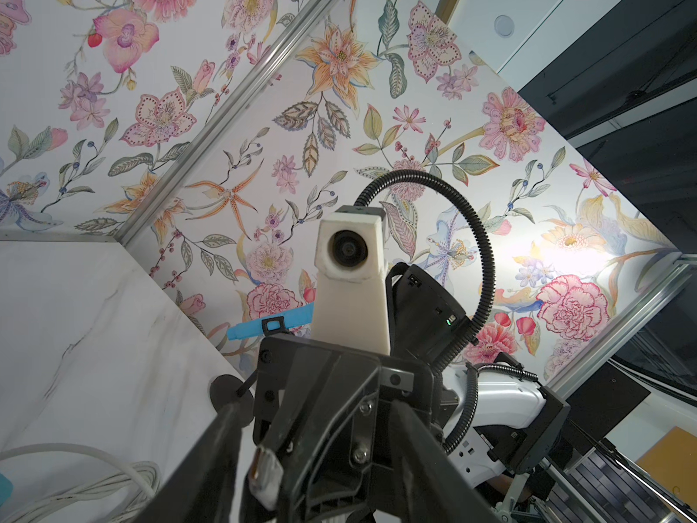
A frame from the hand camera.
From the viewpoint of this photo, the point at <285, 187> is 75.5cm away.
Behind the point at <76, 81>, at a greater camera distance, sits the point at <428, 133>, by 35.9cm.
The distance from the point at <76, 81> to the point at <285, 187> is 44.1cm.
The estimated depth of the point at <592, 408> from the camera is 85.6cm.
Looking through the camera, the point at <546, 317> is about 77.6cm away.
The estimated depth of the point at <491, 184> from the camera is 76.4cm.
The depth at the point at <573, 363> is 78.1cm.
